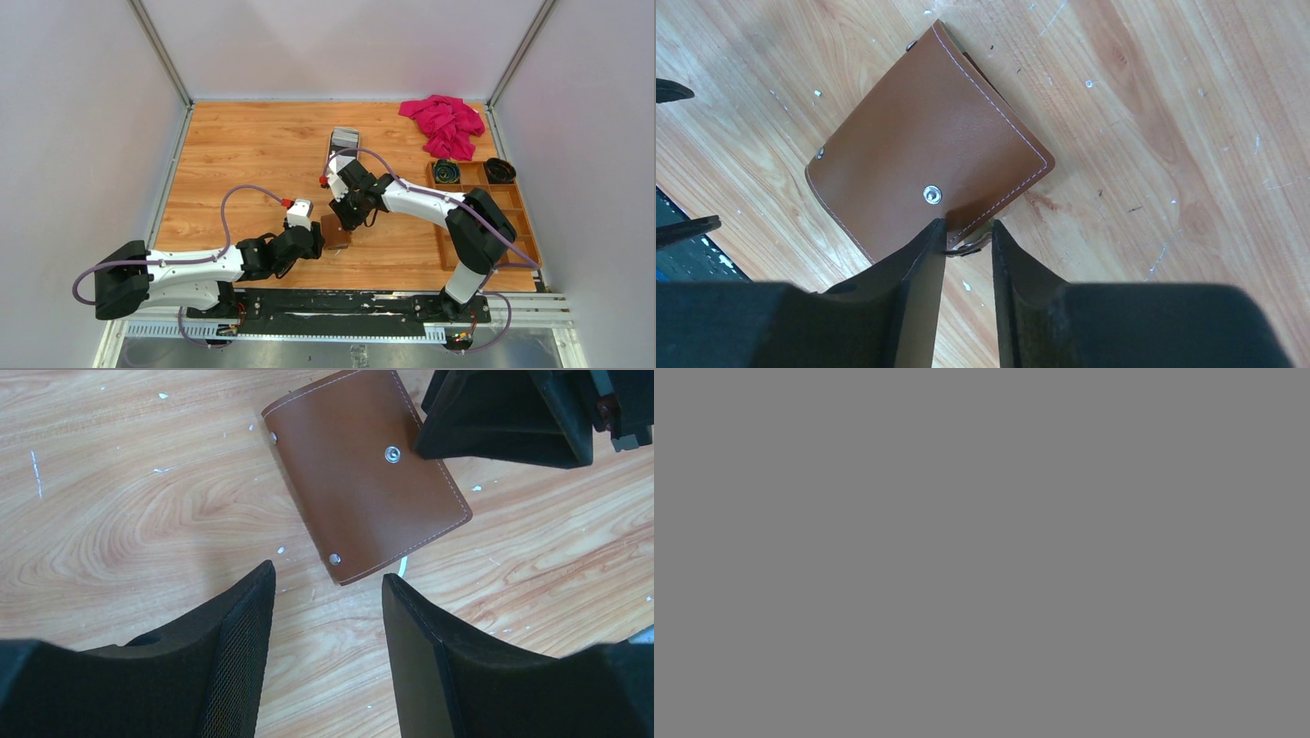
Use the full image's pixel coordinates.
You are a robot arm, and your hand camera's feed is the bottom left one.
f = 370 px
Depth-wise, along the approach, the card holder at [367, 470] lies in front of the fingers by 74mm.
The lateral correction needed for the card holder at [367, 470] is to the right.
